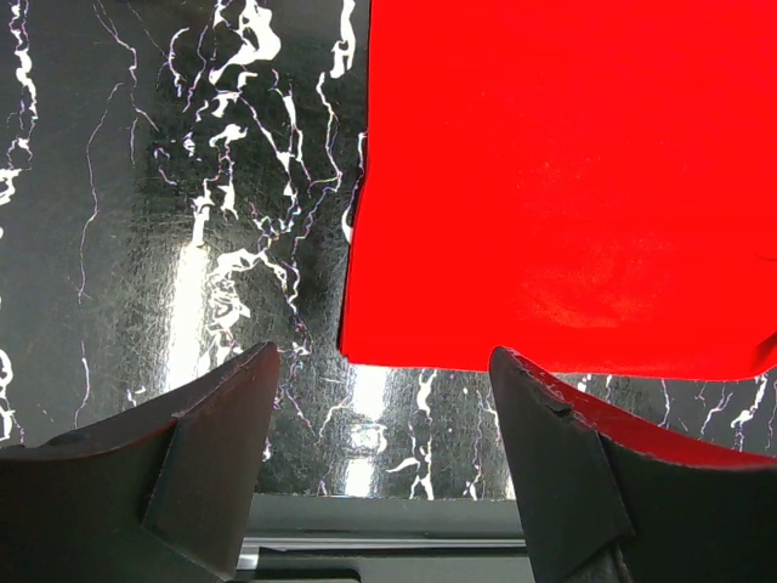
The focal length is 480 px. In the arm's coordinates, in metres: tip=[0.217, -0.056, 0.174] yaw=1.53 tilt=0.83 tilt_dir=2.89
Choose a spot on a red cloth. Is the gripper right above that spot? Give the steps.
Red cloth: at (567, 203)
Going straight down, the gripper lands at: (330, 309)
Gap right in the image ≈ 0.168 m
Gap up in the image ≈ 0.074 m
Image right, in the arm's axes = (cos(yaw), sin(yaw)) = (cos(1.53), sin(1.53)) = (0.041, 0.999)
Image up, in the arm's axes = (-sin(yaw), cos(yaw)) = (-0.999, 0.041)
Move = gap right × image right + gap up × image up = 0.168 × (0.041, 0.999) + 0.074 × (-0.999, 0.041) = (-0.067, 0.171) m
New position = tip + move = (0.217, -0.056) + (-0.067, 0.171) = (0.150, 0.115) m
Distance to move = √((-0.067)² + 0.171²) = 0.184 m
Lined up (within 0.02 m)? 0.184 ≥ 0.02, so no
